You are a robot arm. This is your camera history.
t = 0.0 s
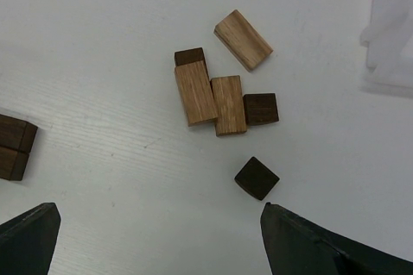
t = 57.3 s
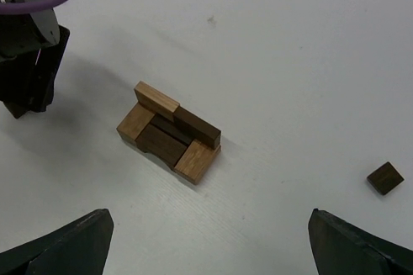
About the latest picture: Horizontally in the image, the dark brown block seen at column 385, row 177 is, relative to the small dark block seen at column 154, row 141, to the right.
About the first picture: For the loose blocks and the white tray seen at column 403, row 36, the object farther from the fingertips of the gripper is the white tray.
